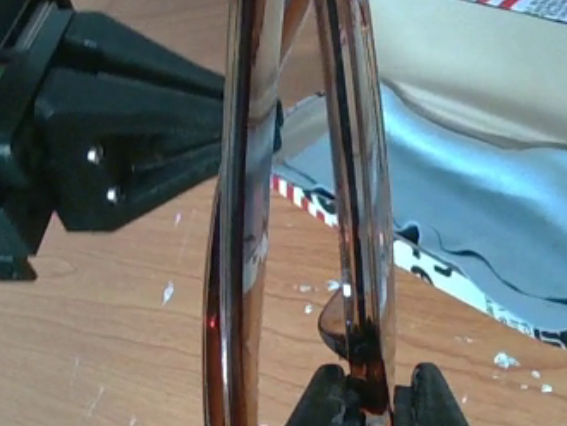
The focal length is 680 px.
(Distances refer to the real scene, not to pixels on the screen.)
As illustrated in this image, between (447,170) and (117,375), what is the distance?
24.0cm

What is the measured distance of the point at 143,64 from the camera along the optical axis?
0.24 m

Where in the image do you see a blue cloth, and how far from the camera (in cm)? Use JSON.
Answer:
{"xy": [504, 208], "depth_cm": 20.5}

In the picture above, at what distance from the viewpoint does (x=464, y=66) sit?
21.6 cm

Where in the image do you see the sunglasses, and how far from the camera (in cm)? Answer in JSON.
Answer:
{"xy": [346, 98], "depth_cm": 9.0}

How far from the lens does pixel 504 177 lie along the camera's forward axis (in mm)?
208

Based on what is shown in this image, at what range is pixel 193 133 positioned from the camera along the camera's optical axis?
0.24 m

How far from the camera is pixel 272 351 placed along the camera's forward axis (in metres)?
0.30

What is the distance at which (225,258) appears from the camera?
95mm

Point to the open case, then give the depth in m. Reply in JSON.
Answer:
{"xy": [555, 88], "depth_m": 0.191}

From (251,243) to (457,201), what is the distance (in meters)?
0.13

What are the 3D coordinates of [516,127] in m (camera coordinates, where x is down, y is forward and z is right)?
(-0.028, 0.214, 0.077)

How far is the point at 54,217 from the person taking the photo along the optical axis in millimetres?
462

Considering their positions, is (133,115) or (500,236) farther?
(133,115)

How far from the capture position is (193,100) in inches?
9.21

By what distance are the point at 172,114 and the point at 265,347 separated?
0.12m

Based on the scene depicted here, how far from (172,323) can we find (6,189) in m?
0.15

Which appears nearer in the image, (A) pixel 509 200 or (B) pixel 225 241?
(B) pixel 225 241

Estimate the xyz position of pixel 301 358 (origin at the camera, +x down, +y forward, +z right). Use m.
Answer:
(0.061, 0.290, 0.008)

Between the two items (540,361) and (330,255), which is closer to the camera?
(540,361)
